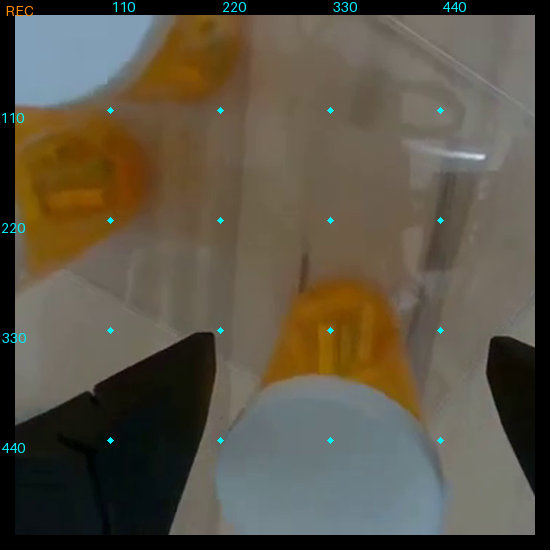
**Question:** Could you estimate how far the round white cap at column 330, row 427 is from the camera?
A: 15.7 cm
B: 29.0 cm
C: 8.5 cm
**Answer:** C

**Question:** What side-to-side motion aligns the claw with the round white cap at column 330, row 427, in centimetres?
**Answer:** left by 0.8 cm

